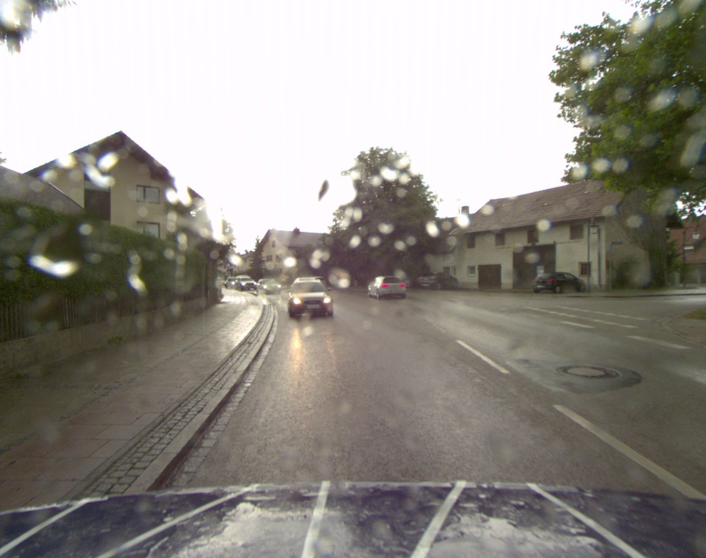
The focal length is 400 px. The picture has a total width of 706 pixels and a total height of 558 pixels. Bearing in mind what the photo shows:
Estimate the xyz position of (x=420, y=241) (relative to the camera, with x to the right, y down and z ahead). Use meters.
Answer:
(6.61, -3.79, 41.00)

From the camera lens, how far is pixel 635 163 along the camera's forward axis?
969 cm

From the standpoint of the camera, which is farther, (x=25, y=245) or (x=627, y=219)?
(x=627, y=219)

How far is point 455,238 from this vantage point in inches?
1638

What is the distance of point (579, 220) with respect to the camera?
29510 mm

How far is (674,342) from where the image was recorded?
8.86m

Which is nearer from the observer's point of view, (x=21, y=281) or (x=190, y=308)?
(x=21, y=281)

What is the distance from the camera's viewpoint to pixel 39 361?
6038 mm

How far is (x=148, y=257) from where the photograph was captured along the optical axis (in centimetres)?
1047

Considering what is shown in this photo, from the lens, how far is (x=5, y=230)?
5.45 metres

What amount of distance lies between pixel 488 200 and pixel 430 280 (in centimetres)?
1299

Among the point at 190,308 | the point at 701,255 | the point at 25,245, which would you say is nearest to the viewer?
the point at 25,245

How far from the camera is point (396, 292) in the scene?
23917 millimetres

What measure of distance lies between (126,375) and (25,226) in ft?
9.11

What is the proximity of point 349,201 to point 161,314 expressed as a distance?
32.6 meters

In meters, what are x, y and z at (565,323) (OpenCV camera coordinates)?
(6.35, 1.33, 12.54)

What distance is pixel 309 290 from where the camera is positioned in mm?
18345

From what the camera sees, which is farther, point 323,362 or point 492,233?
point 492,233

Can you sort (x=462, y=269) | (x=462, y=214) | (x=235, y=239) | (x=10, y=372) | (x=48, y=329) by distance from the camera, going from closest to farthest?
(x=10, y=372) → (x=48, y=329) → (x=235, y=239) → (x=462, y=269) → (x=462, y=214)

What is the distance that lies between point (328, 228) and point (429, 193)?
11494mm

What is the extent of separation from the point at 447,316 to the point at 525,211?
24.0 metres

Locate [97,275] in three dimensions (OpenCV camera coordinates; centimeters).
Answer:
(-521, -7, 780)

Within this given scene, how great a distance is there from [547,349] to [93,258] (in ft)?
30.6
